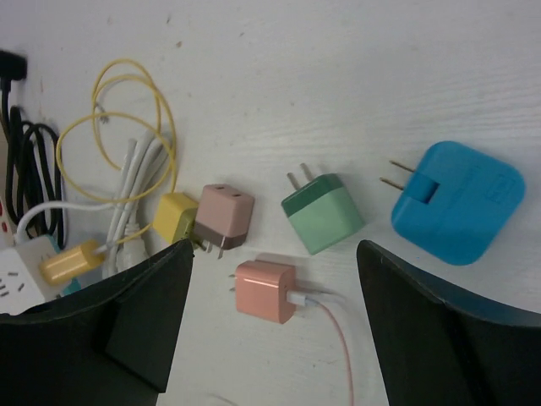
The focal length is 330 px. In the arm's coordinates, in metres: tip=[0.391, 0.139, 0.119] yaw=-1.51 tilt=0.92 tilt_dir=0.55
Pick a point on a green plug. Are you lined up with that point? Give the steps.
Green plug: at (325, 211)
Where the gripper would land if lowered vertically: (339, 225)
Gap right in the picture ≈ -0.009 m
Gap up in the picture ≈ 0.009 m
Picture right, in the arm's axes = (cos(yaw), sin(yaw)) = (cos(-1.51), sin(-1.51)) = (0.061, -0.998)
Picture up, in the arm's axes = (-sin(yaw), cos(yaw)) = (0.998, 0.061)
Move = gap right · picture right + gap up · picture up = -0.009 · (0.061, -0.998) + 0.009 · (0.998, 0.061) = (0.008, 0.010) m
New position = tip + move = (0.391, 0.139) + (0.008, 0.010) = (0.399, 0.149) m
Distance to move = √(0.008² + 0.010²) = 0.013 m
Lined up (within 0.02 m)? 0.013 < 0.02, so yes
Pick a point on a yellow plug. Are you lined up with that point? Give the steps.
Yellow plug: at (175, 216)
Where the gripper would land if lowered vertically: (339, 225)
Gap right in the picture ≈ -0.152 m
Gap up in the picture ≈ -0.004 m
Picture right, in the arm's axes = (cos(yaw), sin(yaw)) = (cos(-1.51), sin(-1.51)) = (0.061, -0.998)
Picture up, in the arm's axes = (-sin(yaw), cos(yaw)) = (0.998, 0.061)
Move = gap right · picture right + gap up · picture up = -0.152 · (0.061, -0.998) + (-0.004) · (0.998, 0.061) = (-0.013, 0.151) m
New position = tip + move = (0.391, 0.139) + (-0.013, 0.151) = (0.378, 0.290) m
Distance to move = √((-0.013)² + 0.151²) = 0.152 m
Lined up (within 0.02 m)? 0.152 ≥ 0.02, so no
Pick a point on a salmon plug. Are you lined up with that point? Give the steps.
Salmon plug: at (265, 291)
Where the gripper would land if lowered vertically: (339, 225)
Gap right in the picture ≈ -0.058 m
Gap up in the picture ≈ -0.056 m
Picture right, in the arm's axes = (cos(yaw), sin(yaw)) = (cos(-1.51), sin(-1.51)) = (0.061, -0.998)
Picture up, in the arm's axes = (-sin(yaw), cos(yaw)) = (0.998, 0.061)
Move = gap right · picture right + gap up · picture up = -0.058 · (0.061, -0.998) + (-0.056) · (0.998, 0.061) = (-0.059, 0.054) m
New position = tip + move = (0.391, 0.139) + (-0.059, 0.054) = (0.332, 0.193) m
Distance to move = √((-0.059)² + 0.054²) = 0.080 m
Lined up (within 0.02 m)? 0.080 ≥ 0.02, so no
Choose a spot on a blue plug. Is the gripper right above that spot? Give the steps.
Blue plug: at (456, 202)
Where the gripper would land if lowered vertically: (339, 225)
Gap right in the picture ≈ 0.067 m
Gap up in the picture ≈ 0.017 m
Picture right, in the arm's axes = (cos(yaw), sin(yaw)) = (cos(-1.51), sin(-1.51)) = (0.061, -0.998)
Picture up, in the arm's axes = (-sin(yaw), cos(yaw)) = (0.998, 0.061)
Move = gap right · picture right + gap up · picture up = 0.067 · (0.061, -0.998) + 0.017 · (0.998, 0.061) = (0.021, -0.066) m
New position = tip + move = (0.391, 0.139) + (0.021, -0.066) = (0.412, 0.073) m
Distance to move = √(0.021² + (-0.066)²) = 0.069 m
Lined up (within 0.02 m)? 0.069 ≥ 0.02, so no
